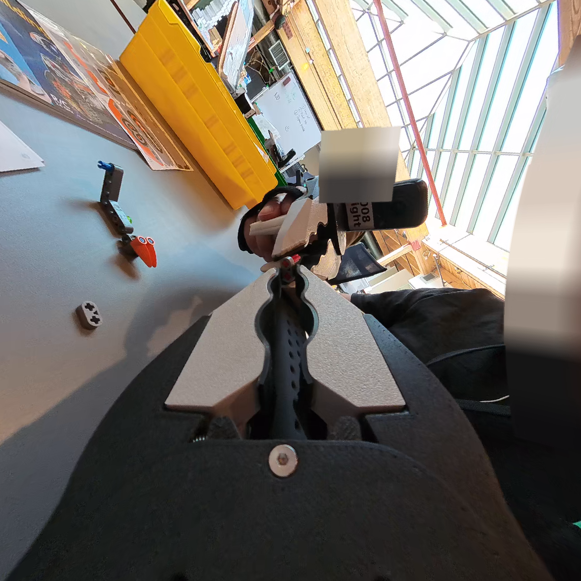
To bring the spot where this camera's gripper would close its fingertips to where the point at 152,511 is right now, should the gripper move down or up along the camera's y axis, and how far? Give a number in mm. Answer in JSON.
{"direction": "down", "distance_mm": 54}

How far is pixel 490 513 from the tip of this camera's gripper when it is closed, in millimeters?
127

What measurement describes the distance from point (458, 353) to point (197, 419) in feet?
1.062

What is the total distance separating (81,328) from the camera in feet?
0.419

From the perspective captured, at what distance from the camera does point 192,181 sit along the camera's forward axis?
0.372 metres

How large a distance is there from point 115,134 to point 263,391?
0.306 metres

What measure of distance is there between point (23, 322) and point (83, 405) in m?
0.045

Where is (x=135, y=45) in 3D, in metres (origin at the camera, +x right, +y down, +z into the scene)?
(-0.224, -0.354, 0.353)

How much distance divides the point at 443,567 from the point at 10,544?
124 millimetres

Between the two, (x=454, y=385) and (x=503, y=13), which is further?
(x=503, y=13)

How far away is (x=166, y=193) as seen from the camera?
28.2 cm

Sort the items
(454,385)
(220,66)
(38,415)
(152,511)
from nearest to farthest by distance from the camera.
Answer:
(152,511), (38,415), (454,385), (220,66)

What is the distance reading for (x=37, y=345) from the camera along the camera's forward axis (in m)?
0.108

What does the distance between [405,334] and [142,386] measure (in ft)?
1.155

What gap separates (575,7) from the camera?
1.595 metres

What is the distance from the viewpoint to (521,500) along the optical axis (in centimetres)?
19.5

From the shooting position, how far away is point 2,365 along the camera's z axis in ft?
0.313

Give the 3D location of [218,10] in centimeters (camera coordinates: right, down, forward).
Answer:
(-120.3, -468.3, 408.0)

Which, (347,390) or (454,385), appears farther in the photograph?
(454,385)

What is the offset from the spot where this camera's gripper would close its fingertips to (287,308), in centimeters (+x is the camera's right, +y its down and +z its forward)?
(-0.4, 4.4, 24.0)

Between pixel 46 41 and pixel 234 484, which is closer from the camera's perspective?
pixel 234 484

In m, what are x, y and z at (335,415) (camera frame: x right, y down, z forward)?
(0.013, 0.035, 0.068)

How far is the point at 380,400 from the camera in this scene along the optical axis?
65 mm

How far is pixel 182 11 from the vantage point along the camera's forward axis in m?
3.195

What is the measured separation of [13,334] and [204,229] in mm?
241

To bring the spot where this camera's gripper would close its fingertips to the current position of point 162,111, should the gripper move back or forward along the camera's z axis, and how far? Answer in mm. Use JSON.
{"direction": "forward", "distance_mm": 244}

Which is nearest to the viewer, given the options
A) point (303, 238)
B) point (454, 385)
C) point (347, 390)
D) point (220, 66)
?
point (347, 390)
